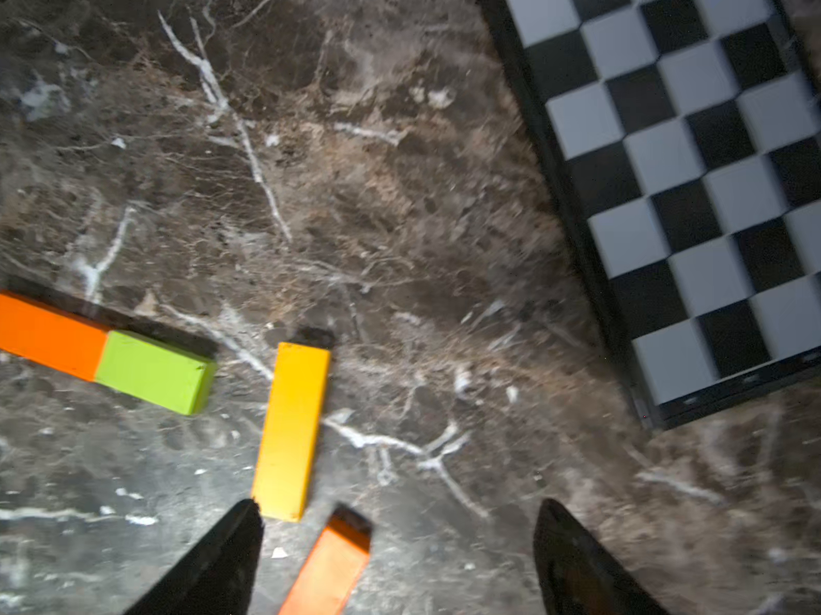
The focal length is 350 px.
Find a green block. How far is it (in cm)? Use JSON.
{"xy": [145, 368], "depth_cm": 20.0}
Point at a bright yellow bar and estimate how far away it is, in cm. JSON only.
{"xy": [293, 403], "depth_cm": 19.7}
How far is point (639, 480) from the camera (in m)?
0.202
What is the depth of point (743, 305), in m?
0.178
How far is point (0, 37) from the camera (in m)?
0.232
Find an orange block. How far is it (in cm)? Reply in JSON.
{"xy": [7, 321], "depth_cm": 20.5}
